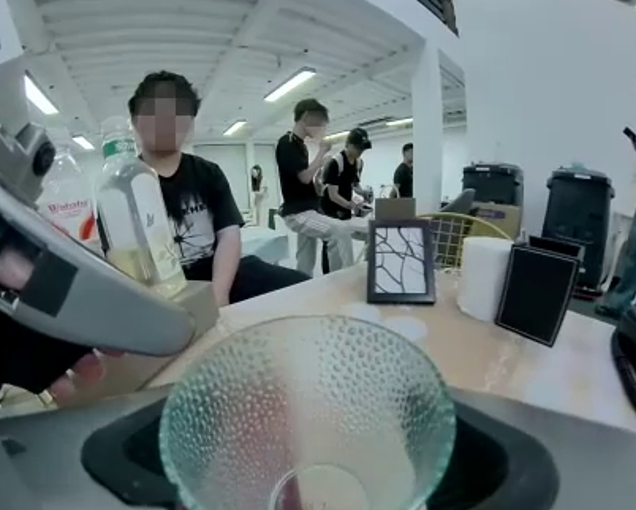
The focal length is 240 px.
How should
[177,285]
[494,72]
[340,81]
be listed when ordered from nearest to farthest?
[177,285] → [494,72] → [340,81]

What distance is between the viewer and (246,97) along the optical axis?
2.87 meters

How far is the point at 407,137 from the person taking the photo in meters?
3.50

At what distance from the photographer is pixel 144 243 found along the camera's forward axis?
24.5 cm

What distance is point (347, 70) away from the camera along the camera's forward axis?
243.0 cm

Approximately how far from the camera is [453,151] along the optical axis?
305.4 centimetres

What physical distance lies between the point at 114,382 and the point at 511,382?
39.8 cm

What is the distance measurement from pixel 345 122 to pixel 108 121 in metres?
4.33

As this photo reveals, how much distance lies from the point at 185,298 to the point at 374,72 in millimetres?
3047

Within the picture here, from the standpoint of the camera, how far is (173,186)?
25.10 inches

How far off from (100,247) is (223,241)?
1.806 ft

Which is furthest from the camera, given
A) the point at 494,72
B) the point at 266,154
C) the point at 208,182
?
the point at 266,154

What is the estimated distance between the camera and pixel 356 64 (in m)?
2.28

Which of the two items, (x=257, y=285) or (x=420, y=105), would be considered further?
(x=420, y=105)

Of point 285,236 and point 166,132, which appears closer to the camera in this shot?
point 166,132

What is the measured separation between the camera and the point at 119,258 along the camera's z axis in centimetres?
24.1

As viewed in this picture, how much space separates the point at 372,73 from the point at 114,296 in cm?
314.5

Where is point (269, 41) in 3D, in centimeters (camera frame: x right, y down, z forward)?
(-43.7, -198.5, 176.9)

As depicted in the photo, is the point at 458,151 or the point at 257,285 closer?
the point at 257,285

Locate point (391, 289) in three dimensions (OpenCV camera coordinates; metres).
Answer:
(0.117, 0.054, 0.367)

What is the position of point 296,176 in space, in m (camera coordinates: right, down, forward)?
(-0.135, -0.501, 1.475)

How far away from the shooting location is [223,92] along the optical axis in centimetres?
262.9

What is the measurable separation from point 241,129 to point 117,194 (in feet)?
14.29
